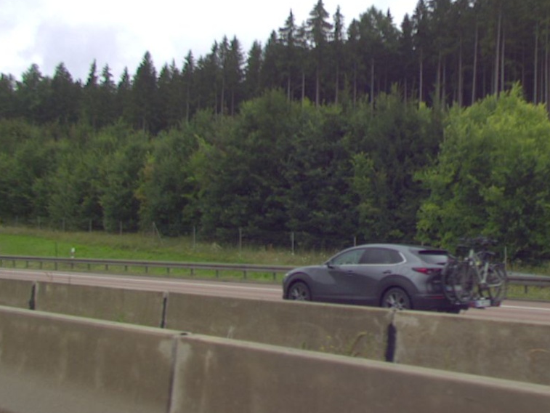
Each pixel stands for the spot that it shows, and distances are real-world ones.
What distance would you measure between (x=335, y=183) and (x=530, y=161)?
13.8m

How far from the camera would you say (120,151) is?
7838 centimetres

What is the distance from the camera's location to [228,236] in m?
53.0

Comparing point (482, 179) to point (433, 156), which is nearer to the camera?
point (482, 179)

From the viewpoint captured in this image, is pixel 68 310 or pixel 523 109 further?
pixel 523 109

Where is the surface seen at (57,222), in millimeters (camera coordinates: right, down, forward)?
(-22000, 1678, 77861)

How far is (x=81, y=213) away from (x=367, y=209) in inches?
1464

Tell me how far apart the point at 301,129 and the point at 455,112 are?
11.5 meters

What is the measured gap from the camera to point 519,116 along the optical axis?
41579 millimetres

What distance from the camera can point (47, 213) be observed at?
78.6m

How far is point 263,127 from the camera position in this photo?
54150 mm

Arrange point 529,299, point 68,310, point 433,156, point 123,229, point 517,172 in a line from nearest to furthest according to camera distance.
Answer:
point 68,310
point 529,299
point 517,172
point 433,156
point 123,229

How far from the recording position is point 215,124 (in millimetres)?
63522

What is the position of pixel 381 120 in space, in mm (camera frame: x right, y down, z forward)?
(7457, -5836, 50277)

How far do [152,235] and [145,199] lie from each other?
4487 mm

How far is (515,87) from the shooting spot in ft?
152

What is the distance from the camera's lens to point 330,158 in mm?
51726

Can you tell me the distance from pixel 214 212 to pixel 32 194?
3309 centimetres

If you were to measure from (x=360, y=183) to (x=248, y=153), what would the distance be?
32.2 feet

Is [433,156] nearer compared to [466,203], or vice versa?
[466,203]

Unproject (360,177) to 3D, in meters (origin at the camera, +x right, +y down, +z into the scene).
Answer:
(5.61, -1.86, 47.00)

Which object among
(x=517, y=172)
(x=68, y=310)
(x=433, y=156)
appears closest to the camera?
(x=68, y=310)

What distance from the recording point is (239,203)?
169 ft
